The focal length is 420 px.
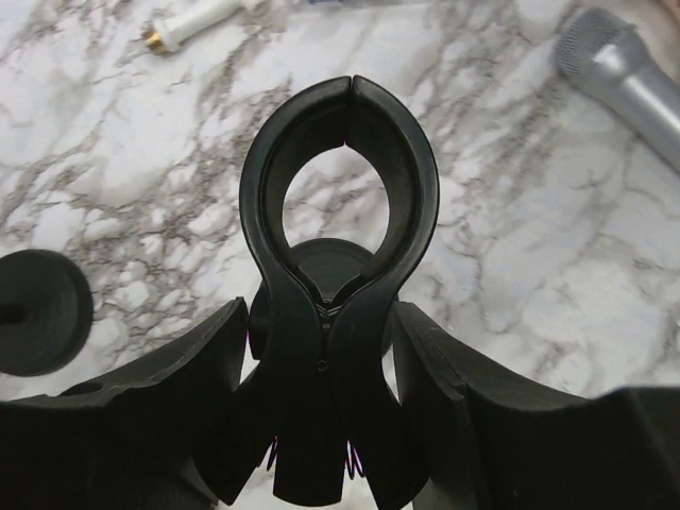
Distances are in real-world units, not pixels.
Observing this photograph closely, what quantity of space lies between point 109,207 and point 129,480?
353 mm

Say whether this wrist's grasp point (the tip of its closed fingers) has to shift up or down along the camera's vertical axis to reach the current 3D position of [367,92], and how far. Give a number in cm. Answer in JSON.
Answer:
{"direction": "up", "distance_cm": 6.7}

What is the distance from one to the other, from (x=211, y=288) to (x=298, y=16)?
0.244 meters

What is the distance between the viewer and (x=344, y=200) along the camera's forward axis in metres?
0.338

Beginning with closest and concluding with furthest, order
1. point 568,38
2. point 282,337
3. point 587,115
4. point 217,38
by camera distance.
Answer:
point 282,337
point 568,38
point 587,115
point 217,38

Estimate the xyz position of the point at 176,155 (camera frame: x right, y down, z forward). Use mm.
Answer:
(-144, -91, 359)

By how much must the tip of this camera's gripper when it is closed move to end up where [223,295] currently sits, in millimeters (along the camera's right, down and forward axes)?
(-92, 11, 195)

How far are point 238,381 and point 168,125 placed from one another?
30.7 centimetres

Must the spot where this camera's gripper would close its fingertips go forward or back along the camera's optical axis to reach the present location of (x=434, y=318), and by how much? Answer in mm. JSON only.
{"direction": "forward", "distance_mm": 174}

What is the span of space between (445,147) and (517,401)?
0.976ft

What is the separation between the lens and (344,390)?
11.5cm

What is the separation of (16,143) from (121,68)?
12.1cm

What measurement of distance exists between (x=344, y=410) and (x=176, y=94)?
345 millimetres

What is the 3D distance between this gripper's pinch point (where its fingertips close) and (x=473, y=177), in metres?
0.225

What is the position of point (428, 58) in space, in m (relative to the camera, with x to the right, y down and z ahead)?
(0.070, -0.165, 0.339)

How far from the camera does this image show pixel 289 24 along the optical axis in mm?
356

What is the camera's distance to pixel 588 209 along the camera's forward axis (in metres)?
0.315

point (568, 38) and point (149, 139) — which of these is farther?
point (149, 139)

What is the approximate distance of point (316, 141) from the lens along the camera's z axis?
0.134 meters

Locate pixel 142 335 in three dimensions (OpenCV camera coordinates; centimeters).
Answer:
(-16.9, 6.4, 35.0)

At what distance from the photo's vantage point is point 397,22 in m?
0.345

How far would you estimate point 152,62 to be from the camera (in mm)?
369

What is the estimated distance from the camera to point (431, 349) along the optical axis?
0.320 ft

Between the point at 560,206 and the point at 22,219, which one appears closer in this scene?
the point at 560,206

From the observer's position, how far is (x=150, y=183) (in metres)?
0.360

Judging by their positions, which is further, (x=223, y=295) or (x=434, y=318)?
(x=223, y=295)

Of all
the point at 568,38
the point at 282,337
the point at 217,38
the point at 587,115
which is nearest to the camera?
the point at 282,337
